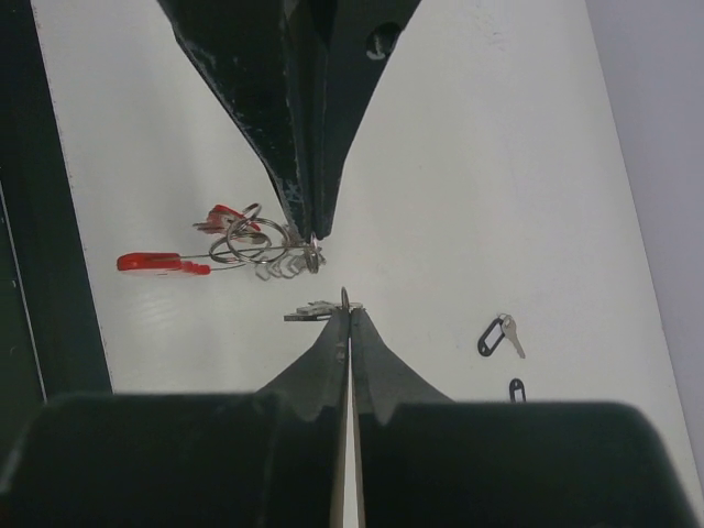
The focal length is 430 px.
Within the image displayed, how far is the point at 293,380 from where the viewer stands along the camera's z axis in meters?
0.09

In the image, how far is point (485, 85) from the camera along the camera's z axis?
0.50 meters

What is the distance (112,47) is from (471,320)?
1.282 ft

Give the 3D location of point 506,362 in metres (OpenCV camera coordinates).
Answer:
(0.166, 0.100, 0.462)

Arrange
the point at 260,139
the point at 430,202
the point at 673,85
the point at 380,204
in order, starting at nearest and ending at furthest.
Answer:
1. the point at 260,139
2. the point at 380,204
3. the point at 430,202
4. the point at 673,85

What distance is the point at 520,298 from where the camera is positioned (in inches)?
19.15

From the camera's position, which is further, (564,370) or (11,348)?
(564,370)

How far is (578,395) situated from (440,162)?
327 millimetres

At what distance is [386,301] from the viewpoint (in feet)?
1.30

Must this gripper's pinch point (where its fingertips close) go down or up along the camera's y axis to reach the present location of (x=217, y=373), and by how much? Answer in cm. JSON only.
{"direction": "down", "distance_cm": 5.9}

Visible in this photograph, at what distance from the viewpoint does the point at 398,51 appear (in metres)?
0.44

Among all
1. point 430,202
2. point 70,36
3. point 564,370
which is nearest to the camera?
point 70,36

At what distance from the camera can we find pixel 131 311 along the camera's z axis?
293 mm

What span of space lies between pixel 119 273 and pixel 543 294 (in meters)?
0.44

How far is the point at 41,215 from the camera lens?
0.904 ft

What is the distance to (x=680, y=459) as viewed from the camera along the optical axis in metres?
0.61

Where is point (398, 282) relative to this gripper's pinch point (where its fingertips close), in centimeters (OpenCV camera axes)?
(4.4, -0.6, 25.7)

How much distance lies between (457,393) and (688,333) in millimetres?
421

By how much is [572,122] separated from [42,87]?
59.3 cm

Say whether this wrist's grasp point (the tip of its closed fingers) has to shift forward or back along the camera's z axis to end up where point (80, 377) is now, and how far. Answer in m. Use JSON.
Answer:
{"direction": "forward", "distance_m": 0.126}

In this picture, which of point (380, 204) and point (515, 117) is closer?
point (380, 204)

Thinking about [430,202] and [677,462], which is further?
[677,462]

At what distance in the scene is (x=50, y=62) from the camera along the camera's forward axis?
0.29 m

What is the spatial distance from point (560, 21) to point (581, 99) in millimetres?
114

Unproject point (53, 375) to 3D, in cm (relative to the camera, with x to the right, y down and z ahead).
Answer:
(-18.9, 6.7, 26.8)

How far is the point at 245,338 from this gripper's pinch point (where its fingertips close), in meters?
0.20

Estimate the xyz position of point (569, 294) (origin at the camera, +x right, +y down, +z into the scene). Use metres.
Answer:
(0.268, 0.030, 0.530)
